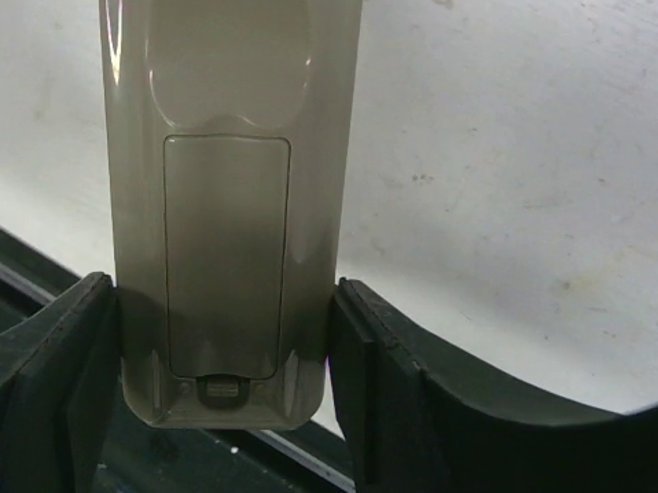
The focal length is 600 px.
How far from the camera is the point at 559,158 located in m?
0.183

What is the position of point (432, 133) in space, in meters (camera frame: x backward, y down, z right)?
(-0.188, -0.035, 0.031)

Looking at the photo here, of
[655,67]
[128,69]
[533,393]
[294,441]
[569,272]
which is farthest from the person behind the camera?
[294,441]

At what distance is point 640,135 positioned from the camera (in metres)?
0.176

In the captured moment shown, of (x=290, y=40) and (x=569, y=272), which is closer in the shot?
(x=290, y=40)

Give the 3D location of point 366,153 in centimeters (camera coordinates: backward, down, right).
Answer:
(-19.5, -3.0, 1.1)

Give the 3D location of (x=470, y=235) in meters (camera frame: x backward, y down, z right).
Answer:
(-0.198, -0.004, 0.044)

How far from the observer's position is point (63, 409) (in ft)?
0.304

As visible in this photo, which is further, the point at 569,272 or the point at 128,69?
the point at 569,272

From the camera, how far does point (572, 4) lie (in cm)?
16.7

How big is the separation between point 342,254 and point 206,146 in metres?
0.106

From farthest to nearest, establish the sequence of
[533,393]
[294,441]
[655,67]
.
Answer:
[294,441]
[655,67]
[533,393]

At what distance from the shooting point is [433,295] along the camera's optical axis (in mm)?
208

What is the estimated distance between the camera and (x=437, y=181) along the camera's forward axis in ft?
0.633

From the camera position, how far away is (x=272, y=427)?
5.57 inches

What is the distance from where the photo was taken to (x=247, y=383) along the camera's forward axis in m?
0.133

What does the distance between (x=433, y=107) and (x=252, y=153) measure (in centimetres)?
9.0

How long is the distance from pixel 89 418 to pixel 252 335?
0.037 metres

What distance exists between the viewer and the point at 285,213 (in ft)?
0.385

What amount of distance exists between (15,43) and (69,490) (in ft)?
0.587

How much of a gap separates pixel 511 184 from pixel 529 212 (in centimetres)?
1.0

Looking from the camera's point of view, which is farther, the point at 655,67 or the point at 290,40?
the point at 655,67
